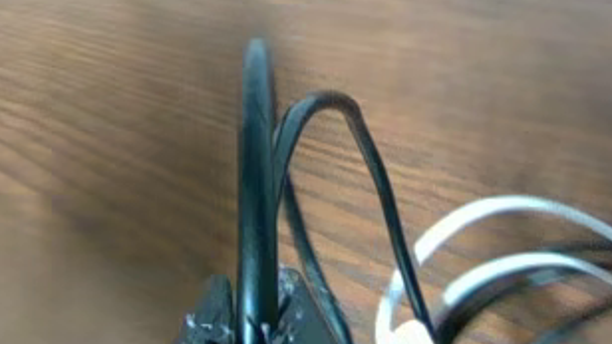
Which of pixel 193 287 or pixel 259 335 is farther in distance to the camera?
pixel 193 287

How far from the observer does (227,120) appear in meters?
0.386

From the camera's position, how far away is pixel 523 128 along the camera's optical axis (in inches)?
13.40

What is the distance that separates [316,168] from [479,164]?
8.4cm

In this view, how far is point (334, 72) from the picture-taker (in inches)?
15.01

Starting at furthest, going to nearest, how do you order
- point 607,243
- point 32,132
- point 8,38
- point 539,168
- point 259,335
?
point 8,38
point 32,132
point 539,168
point 607,243
point 259,335

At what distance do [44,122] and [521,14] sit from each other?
307mm

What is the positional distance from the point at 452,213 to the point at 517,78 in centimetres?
8.4

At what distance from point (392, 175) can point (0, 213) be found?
0.246 m

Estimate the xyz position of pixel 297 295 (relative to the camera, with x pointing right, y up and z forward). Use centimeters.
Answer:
(-0.2, -1.7, 9.3)

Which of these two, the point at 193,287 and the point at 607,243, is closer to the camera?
the point at 607,243

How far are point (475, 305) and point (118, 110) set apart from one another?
24.3 centimetres

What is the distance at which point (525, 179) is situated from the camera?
0.330 m

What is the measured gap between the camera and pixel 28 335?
0.359m

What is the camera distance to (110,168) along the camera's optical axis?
39.2 centimetres

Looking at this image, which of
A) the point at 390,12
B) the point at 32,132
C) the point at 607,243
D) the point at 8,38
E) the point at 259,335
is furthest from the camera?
the point at 8,38

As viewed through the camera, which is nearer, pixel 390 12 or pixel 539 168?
pixel 539 168

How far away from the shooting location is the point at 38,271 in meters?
0.374

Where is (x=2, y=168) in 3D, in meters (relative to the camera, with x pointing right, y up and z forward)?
(-0.203, 0.002, 0.413)

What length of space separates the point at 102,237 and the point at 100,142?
0.213 ft

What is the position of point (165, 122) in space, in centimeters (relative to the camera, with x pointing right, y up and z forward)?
(-8.8, 3.1, 39.6)

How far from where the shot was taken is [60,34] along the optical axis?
45.2cm

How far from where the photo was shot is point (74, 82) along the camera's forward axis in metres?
0.429
